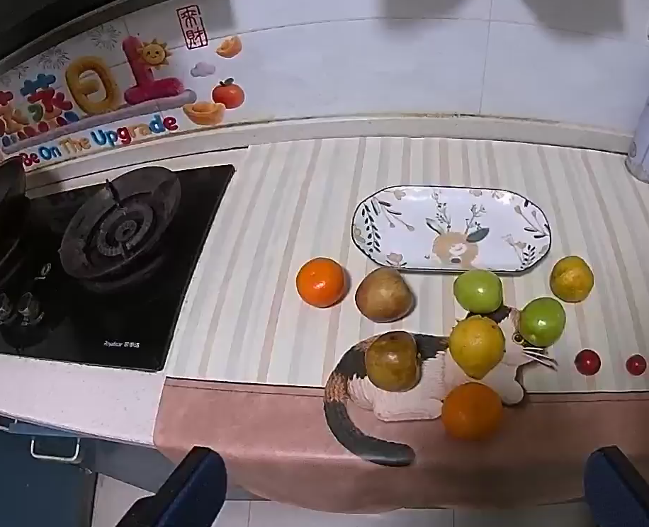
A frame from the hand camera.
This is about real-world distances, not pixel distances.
The point at [616, 188] to the point at [467, 36], how far? No need to be exact. -> ~0.36 meters
Check whether the point at [90, 374] lies at a greater depth than the point at [249, 117]. -> no
Judging from the image, how far is the point at [521, 143] from the point at [249, 117]? No need to be exact. -> ~0.50 meters
